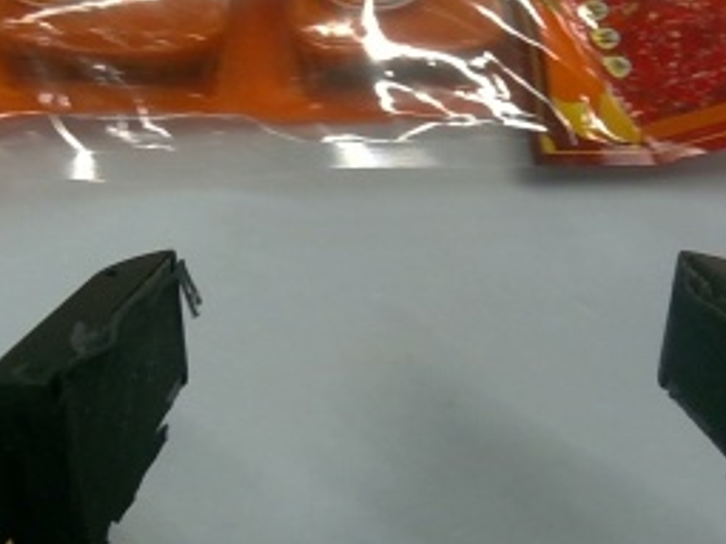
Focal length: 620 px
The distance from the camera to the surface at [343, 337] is 14.9 cm.
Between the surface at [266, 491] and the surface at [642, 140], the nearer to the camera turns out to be the surface at [266, 491].
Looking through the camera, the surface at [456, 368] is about 14.7 cm away.
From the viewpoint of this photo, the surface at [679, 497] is 13.8 cm away.
